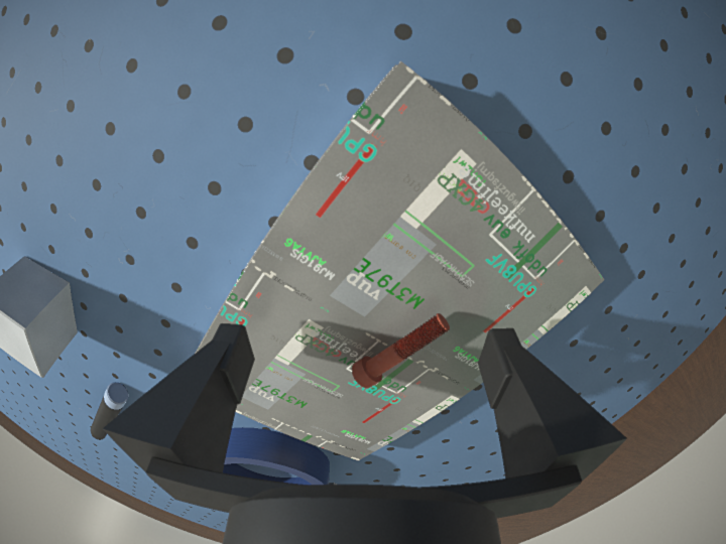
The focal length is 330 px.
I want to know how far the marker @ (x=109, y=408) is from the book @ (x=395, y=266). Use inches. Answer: About 8.7 inches.
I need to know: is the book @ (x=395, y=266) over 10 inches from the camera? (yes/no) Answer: No.
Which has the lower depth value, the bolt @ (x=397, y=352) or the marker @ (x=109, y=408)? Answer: The bolt.
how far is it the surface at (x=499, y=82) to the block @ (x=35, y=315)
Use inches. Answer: About 9.0 inches.
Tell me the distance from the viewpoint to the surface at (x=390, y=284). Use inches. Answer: About 4.7 inches.
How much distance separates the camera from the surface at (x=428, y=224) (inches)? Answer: About 4.2 inches.
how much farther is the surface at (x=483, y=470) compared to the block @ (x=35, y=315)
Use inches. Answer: About 5.2 inches.
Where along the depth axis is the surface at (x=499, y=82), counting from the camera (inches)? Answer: About 3.7 inches.
